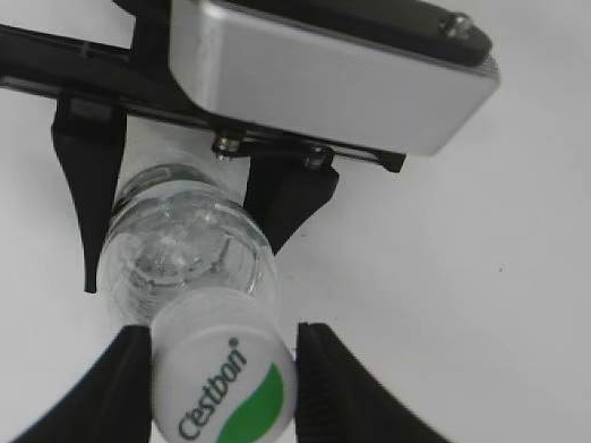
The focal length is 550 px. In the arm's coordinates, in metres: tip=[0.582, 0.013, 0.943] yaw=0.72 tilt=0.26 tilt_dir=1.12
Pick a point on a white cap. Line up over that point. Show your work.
White cap: at (223, 385)
Where the gripper would land: (226, 367)
Offset right in the picture ≈ -0.004 m
Offset up in the picture ≈ 0.002 m
Picture right, in the arm's axes = (cos(yaw), sin(yaw)) = (cos(0.72), sin(0.72)) = (0.752, 0.659)
Picture up, in the arm's axes = (-sin(yaw), cos(yaw)) = (-0.659, 0.752)
Move = offset right · picture right + offset up · picture up = -0.004 · (0.752, 0.659) + 0.002 · (-0.659, 0.752) = (-0.004, -0.001) m
New position = tip + move = (0.582, 0.013) + (-0.004, -0.001) = (0.578, 0.012) m
Length of the move = √((-0.004)² + (-0.001)²) = 0.004 m
Lined up before moving (within 0.02 m)? 0.004 < 0.02, so yes
